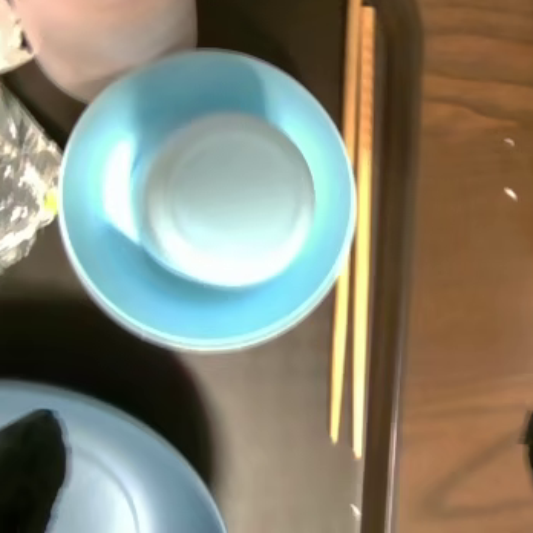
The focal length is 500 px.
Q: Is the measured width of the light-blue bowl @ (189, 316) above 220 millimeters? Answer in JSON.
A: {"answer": false}
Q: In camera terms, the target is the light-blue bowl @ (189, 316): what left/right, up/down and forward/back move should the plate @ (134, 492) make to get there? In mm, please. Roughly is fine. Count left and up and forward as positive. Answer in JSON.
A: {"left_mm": -34, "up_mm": 91, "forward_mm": -29}
